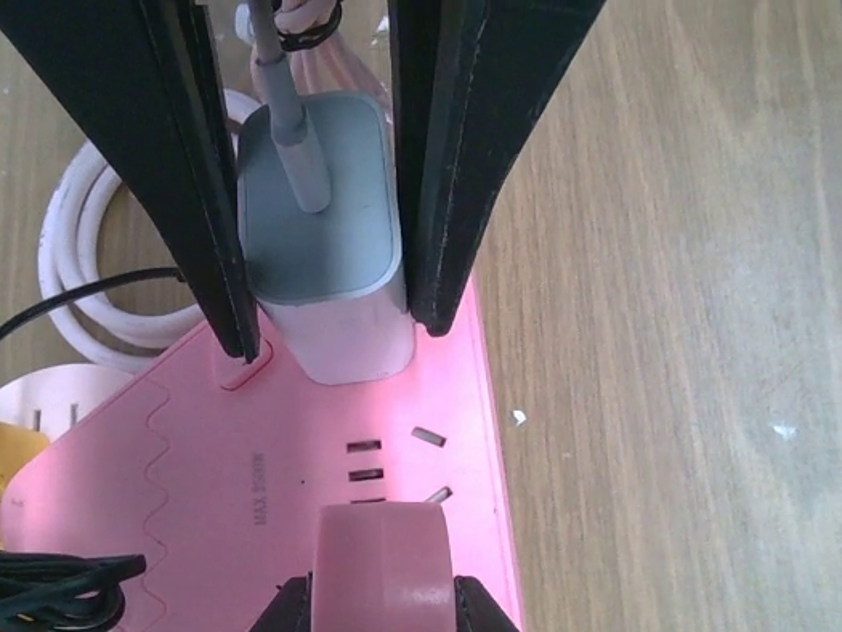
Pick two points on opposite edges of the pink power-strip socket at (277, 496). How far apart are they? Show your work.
Actual size ≈ 11.2 cm
Opposite edges: (4, 538), (500, 463)
Size in the image = √((500 - 4)² + (538 - 463)²) = 502 px
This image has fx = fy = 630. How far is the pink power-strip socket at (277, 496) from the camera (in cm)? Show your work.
Depth = focal length · actual size / size in the image = 630 · 11.2 / 502 = 14.1 cm
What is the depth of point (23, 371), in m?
0.229
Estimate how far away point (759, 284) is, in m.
0.175
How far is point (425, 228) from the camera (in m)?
0.099
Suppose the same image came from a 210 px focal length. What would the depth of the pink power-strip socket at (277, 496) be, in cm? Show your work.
Depth = focal length · actual size / size in the image = 210 · 11.2 / 502 = 4.7 cm
